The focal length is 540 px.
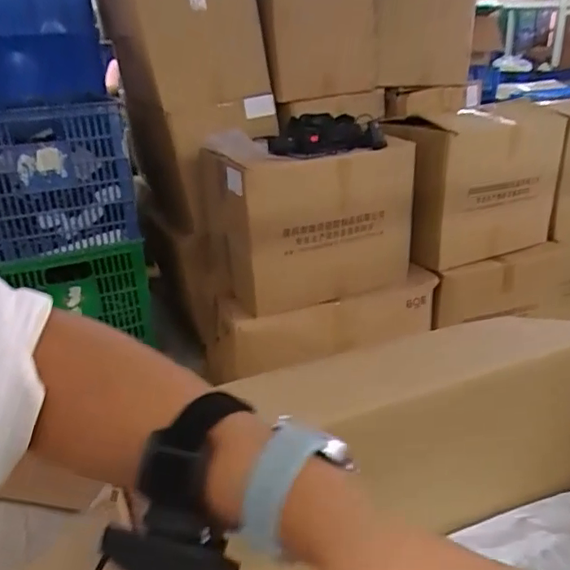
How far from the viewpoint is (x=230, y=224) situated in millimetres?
1423

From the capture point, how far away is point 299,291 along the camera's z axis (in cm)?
147.5

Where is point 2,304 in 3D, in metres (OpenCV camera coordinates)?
(-0.159, 0.011, 0.310)

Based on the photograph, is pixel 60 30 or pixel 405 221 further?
pixel 60 30

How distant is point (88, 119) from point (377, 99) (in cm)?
91.4

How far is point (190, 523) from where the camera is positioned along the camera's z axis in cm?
27.8

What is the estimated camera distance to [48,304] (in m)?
0.335

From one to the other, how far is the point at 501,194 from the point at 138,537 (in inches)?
58.73

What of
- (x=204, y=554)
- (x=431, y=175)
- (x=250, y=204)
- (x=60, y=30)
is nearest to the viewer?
(x=204, y=554)

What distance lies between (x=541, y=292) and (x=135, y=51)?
1.513 metres

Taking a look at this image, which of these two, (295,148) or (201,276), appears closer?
(295,148)

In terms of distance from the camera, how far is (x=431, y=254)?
1.629 metres

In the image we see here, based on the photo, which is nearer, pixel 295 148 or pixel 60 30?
pixel 295 148

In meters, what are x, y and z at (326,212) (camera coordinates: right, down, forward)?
(0.106, -0.183, 1.363)

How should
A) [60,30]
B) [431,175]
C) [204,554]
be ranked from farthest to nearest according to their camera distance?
1. [60,30]
2. [431,175]
3. [204,554]

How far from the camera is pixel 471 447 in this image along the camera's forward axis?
570mm

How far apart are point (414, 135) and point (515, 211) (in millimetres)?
411

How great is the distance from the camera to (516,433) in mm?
553

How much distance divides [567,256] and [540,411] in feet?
4.703

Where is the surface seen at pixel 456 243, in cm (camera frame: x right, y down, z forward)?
(52.0, -12.7, 163.8)

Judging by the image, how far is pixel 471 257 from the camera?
5.500 ft

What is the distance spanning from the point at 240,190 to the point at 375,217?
1.192ft

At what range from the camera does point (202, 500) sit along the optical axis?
0.276m
